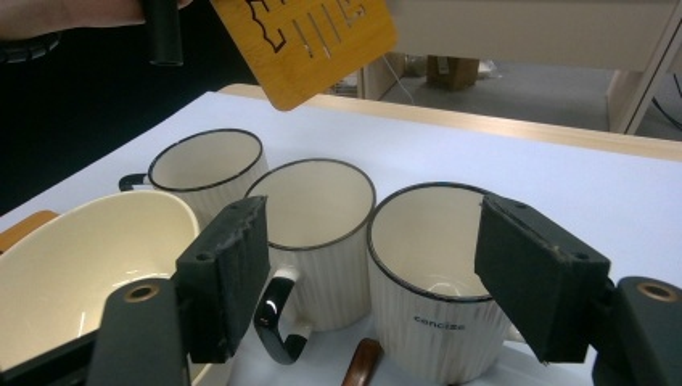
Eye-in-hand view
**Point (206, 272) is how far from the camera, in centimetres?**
6.6 centimetres

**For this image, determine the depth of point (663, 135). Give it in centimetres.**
152.7 centimetres

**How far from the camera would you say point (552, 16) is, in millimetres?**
1345 millimetres

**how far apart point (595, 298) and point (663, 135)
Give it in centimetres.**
202.2 centimetres

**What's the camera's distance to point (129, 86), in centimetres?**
87.7 centimetres

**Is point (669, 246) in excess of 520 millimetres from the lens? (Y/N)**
N

